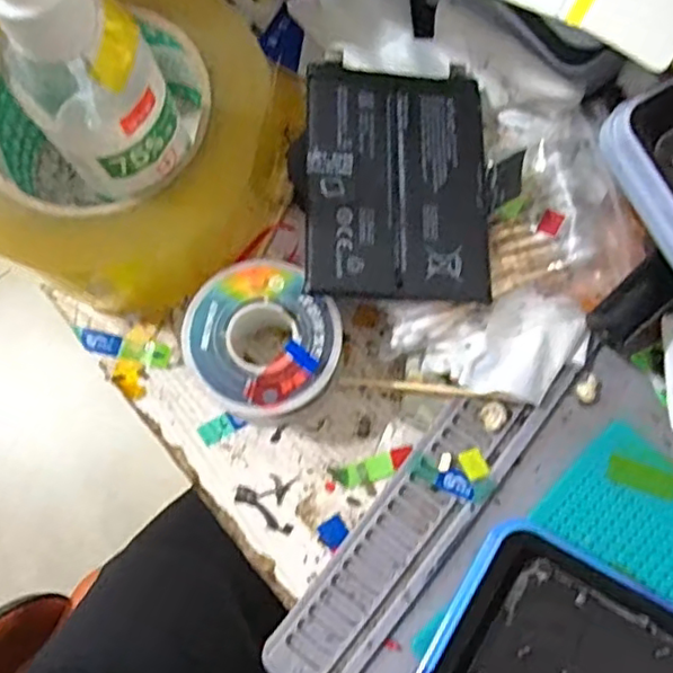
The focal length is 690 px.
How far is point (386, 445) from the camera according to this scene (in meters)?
0.252

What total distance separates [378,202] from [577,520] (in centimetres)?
13.2

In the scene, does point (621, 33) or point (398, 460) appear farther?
point (398, 460)

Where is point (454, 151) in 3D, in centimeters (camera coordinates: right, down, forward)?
(4.3, -6.7, 24.9)

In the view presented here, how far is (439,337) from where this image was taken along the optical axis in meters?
0.247

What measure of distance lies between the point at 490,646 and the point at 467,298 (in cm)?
11.6

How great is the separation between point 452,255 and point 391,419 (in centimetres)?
6.6

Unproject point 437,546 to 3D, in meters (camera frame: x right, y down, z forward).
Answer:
(0.036, 0.074, 0.238)

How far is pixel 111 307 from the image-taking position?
0.276 metres

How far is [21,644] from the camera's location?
0.518 meters

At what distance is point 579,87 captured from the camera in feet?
0.797

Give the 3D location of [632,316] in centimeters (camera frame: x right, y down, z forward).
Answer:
(10.2, -0.7, 23.1)

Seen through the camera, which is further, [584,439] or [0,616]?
[0,616]

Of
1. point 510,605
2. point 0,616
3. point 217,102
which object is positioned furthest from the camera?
point 0,616

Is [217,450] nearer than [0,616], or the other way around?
[217,450]

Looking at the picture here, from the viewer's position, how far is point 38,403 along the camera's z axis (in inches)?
40.72

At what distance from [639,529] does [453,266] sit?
113 mm

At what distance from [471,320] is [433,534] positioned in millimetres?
78

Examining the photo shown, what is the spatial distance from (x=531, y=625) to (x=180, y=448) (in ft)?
0.456

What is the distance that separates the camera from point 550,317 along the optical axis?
0.811 ft

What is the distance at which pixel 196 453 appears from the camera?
0.258 metres

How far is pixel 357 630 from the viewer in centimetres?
23.6

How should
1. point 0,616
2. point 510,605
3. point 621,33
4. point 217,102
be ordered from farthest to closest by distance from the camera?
point 0,616, point 217,102, point 510,605, point 621,33
